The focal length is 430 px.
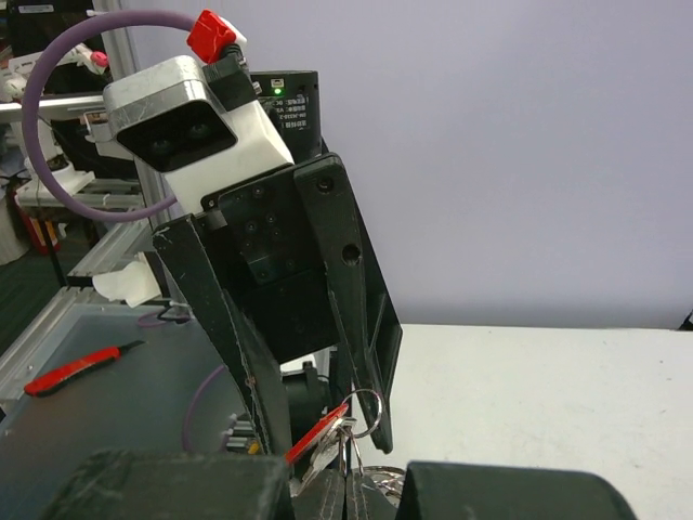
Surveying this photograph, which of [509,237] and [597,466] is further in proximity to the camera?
[509,237]

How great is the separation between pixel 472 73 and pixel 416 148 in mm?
132

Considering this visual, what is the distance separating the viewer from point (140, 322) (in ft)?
2.495

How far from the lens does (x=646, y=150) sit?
66.3cm

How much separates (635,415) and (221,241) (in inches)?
27.61

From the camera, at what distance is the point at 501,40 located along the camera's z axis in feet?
1.886

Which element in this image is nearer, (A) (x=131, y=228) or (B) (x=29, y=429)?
(B) (x=29, y=429)

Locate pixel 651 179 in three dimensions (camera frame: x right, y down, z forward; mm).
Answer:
(503, -130, 691)

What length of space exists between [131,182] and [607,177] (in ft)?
3.580

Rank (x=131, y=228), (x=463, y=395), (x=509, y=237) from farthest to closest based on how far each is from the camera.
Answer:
(x=131, y=228), (x=509, y=237), (x=463, y=395)

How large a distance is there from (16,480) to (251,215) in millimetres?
600

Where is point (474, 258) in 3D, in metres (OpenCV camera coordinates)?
(0.238, 0.000, 0.779)

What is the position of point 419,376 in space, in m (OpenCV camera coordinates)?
(0.124, 0.194, 0.701)

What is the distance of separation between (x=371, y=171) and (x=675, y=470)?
0.591 metres

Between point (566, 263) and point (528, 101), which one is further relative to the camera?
point (566, 263)

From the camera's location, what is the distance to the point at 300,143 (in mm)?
251

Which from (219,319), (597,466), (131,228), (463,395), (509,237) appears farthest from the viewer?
(131,228)

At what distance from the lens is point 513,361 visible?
28.34 inches

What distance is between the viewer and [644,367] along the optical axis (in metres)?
0.698

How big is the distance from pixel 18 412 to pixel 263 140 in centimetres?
67.8

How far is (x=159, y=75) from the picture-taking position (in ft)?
0.495

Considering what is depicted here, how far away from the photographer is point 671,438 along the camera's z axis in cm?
59.7

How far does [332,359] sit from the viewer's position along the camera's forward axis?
552mm
